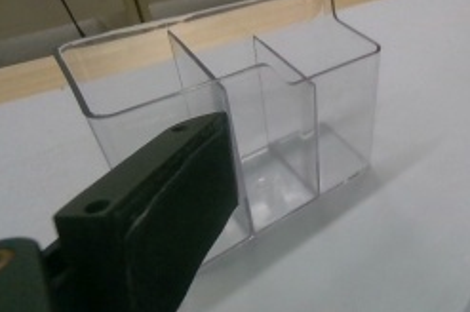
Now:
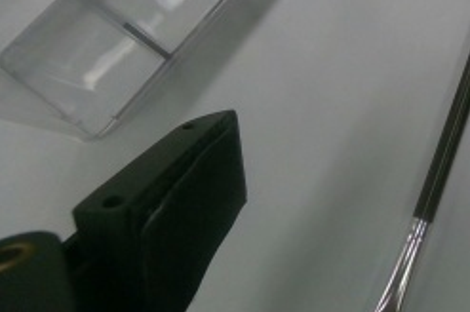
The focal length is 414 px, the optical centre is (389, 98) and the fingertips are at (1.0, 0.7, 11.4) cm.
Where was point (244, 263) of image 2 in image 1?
out of view
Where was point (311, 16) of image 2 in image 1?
[364, 232]
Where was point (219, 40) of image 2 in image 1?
[292, 233]
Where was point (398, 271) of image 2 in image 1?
out of view
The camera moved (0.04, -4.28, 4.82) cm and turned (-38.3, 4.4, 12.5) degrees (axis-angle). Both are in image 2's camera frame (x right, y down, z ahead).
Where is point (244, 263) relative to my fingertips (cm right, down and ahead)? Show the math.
Same point in image 1: out of view, so can't triangulate
Estimated depth ≈ 14.6 cm
Right of the camera = (x - centre x) · depth / focal length = (244 - 389) · 14.6 / 414 = -5.1 cm
Down from the camera = (y - centre y) · depth / focal length = (263 - 98) · 14.6 / 414 = 5.8 cm
Offset = (right, down, depth) - fingertips = (-5.1, 5.8, 14.6) - (1.0, 0.7, 11.4) = (-6.1, 5.1, 3.2) cm
Would the fingertips close on that exact spot? no
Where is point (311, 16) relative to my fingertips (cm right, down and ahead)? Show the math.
Same point in image 1: (364, 232)
Lens distortion: small
Corrected for the turn = (364, 232) rotated by (38.3, -4.4, -12.5) degrees = (329, -47)
Shift in y = -47 - 16 = -63 px
Pixels from centre = -47 - 98 = -145 px
Depth = (focal length · move down - pixels from centre · move ahead) / shift = (414 · (-4.28) - (-145) · 4.82) / (-63) = (-1771.92 - (-698.9)) / (-63) = -1073.02 / (-63) = 17.0 cm
Right of the camera = (x - centre x) · depth / focal length = (311 - 389) · 17.0 / 414 = -3.2 cm
Down from the camera = (y - centre y) · depth / focal length = (16 - 98) · 17.0 / 414 = -3.4 cm
Offset = (right, down, depth) - fingertips = (-3.2, -3.4, 17.0) - (1.0, 0.7, 11.4) = (-4.2, -4.1, 5.6) cm
Would the fingertips close on that exact spot? no
